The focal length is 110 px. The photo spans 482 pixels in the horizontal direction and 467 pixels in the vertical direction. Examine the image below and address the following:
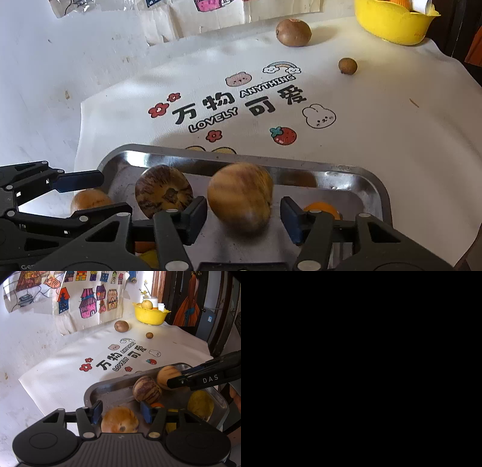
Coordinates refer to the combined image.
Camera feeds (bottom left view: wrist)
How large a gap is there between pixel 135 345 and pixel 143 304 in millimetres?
252

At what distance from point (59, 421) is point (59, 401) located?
144 millimetres

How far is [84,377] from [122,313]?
45.7 cm

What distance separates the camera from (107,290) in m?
0.356

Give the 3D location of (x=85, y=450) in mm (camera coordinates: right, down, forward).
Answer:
(-18, 38, 45)

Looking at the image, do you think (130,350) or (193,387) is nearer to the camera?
(193,387)

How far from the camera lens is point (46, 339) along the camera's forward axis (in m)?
0.261

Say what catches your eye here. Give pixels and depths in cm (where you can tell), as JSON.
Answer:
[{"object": "pale striped melon", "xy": [165, 376]}, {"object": "orange-brown round fruit", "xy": [119, 420], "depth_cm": 10.9}, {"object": "darker purple-striped melon", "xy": [147, 390], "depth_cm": 16.7}, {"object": "steel tray", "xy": [96, 391], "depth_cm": 19.9}]

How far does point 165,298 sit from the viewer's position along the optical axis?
1.992 ft

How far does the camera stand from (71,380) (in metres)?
0.233

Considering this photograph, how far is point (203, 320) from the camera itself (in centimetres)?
133.6

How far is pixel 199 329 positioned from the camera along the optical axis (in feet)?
4.846

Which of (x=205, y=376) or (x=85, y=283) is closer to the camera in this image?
(x=205, y=376)

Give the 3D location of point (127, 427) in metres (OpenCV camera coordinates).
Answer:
(0.006, 0.055, 0.110)

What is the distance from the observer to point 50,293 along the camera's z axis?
0.192 metres

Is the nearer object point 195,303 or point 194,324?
point 195,303

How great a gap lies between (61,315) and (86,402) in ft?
0.886

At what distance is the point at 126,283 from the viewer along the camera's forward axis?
42.7cm
